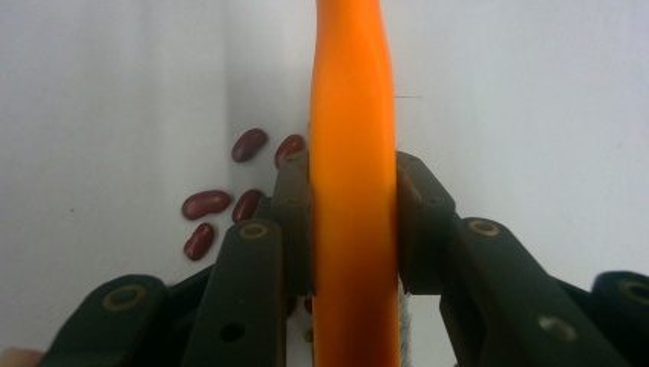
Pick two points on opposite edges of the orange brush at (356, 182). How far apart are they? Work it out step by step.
True span: about 1.8 cm
Edges: (311, 184), (395, 182)
Apparent span = sqrt((395 - 311)^2 + (184 - 182)^2) = 84 px
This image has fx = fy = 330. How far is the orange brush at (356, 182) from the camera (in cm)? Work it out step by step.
Distance = focal length * true span / apparent span = 330 * 1.8 / 84 = 7.1 cm
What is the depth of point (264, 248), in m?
0.06
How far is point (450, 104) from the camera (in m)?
0.17
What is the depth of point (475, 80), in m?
0.17
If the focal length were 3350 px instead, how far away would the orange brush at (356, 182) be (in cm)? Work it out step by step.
Distance = focal length * true span / apparent span = 3350 * 1.8 / 84 = 71.8 cm
